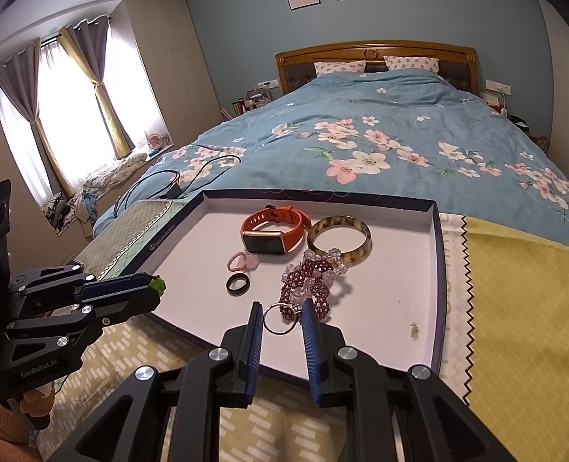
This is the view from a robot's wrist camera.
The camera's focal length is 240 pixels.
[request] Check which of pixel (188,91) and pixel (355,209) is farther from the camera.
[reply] Pixel (188,91).
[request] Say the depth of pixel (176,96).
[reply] About 211.6 cm.
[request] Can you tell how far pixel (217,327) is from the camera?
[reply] About 18.6 cm.
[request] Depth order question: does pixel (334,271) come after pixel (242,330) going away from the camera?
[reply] Yes.
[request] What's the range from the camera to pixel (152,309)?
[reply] About 13.6 cm.
